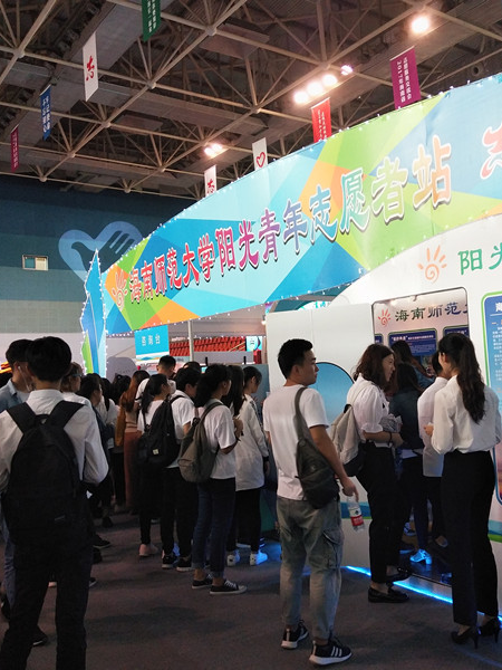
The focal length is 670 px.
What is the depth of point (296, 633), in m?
3.77
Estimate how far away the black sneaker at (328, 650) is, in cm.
354.0
